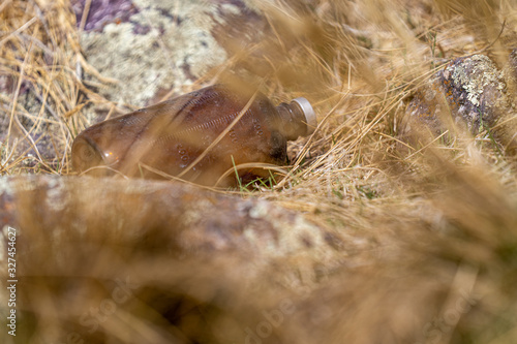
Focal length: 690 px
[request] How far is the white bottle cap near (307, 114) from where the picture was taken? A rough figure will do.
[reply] 21in, roughly.
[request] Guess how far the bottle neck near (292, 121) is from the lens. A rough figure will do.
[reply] Maybe 21in.
